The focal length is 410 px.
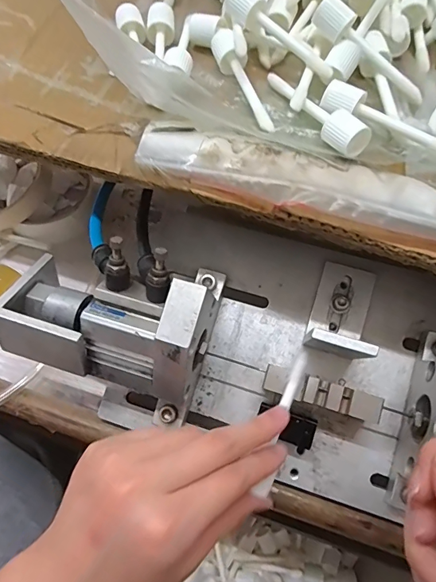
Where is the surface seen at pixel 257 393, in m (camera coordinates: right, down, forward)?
(0.027, 0.070, 0.283)

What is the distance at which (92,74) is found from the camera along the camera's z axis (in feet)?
0.922

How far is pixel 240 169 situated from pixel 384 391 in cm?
17.2

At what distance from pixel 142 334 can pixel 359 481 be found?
0.544 ft

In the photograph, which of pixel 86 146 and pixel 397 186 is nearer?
pixel 397 186

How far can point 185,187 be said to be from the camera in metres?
0.231

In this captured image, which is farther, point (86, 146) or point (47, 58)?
point (47, 58)

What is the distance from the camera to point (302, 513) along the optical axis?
272 millimetres

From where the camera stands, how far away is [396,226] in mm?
203

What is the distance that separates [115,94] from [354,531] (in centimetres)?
32.2

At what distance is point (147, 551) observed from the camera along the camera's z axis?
165 mm

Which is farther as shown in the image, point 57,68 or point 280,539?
point 280,539

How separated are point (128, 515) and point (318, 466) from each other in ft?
0.480

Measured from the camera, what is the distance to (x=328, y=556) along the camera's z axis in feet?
1.544

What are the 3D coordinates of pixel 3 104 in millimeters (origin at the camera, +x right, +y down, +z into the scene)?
(-141, -122, 271)

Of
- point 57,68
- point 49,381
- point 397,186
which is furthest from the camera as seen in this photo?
point 49,381

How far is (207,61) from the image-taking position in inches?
11.02

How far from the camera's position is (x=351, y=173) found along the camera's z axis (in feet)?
0.705

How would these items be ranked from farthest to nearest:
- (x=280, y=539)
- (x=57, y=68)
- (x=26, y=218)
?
(x=280, y=539), (x=26, y=218), (x=57, y=68)

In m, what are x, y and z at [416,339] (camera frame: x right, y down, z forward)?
(0.133, 0.032, 0.277)

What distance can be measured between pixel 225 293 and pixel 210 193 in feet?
0.299

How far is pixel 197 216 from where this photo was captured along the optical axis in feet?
1.077
